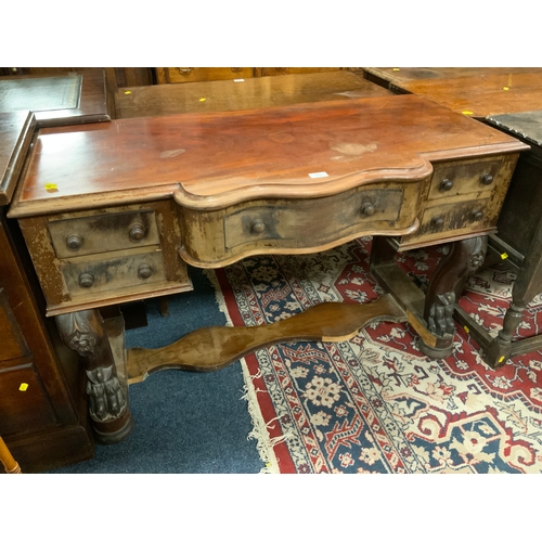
larger by longest dimension, the wooden desk top at pixel (248, 152) vs the wooden drawer at pixel (296, 223) ... the wooden desk top
length of the carved leg foot at pixel (99, 374) ... 1.3 feet
the wooden drawer at pixel (296, 223) / the carved leg foot at pixel (99, 374) distance ... 2.4 feet
camera range to the wooden desk top at pixel (248, 152) ... 6.1 feet
